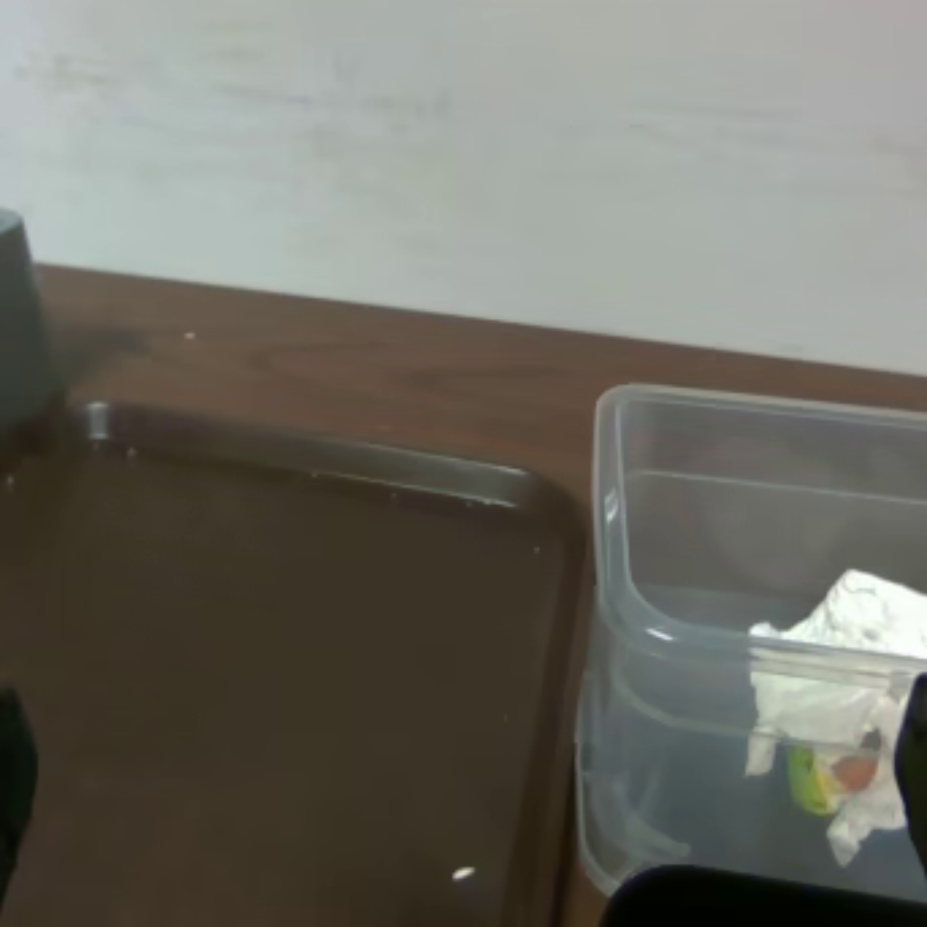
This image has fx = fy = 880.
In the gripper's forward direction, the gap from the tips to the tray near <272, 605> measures 9 in.
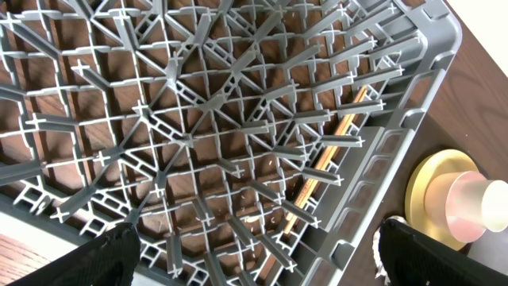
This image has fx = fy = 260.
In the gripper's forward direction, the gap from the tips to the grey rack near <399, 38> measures 14 in.
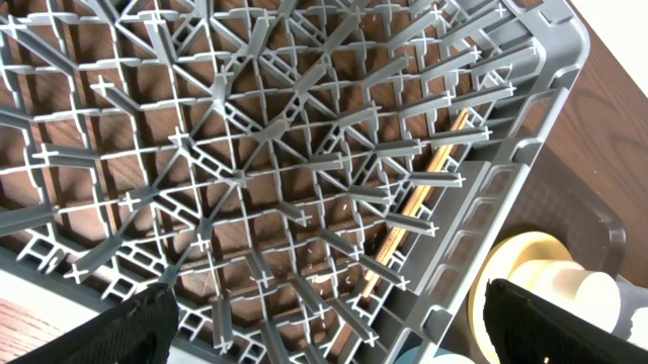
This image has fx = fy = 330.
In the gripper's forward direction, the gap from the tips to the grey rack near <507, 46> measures 14 in.
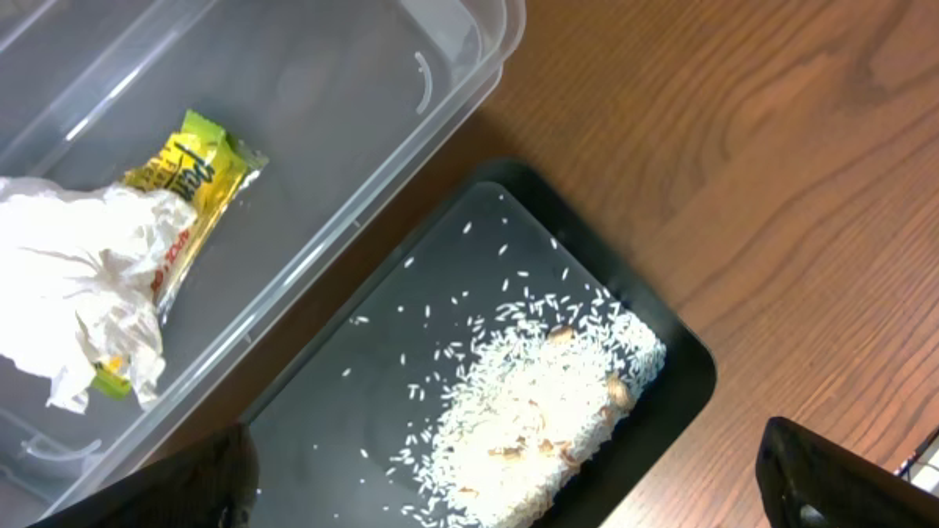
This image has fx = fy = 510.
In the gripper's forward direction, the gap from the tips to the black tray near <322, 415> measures 6 in.
